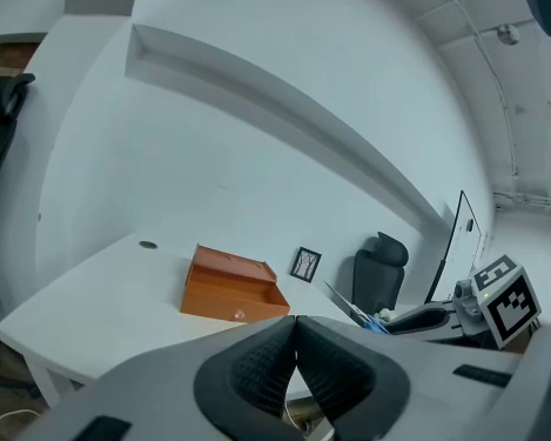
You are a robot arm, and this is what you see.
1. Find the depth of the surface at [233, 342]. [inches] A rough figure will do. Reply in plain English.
3in or so.
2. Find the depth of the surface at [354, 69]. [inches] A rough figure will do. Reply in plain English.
30in or so.
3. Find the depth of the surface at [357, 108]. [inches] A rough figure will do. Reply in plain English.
31in or so.
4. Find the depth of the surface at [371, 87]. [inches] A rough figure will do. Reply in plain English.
32in or so.
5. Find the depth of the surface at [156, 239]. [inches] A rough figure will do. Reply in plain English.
28in or so.
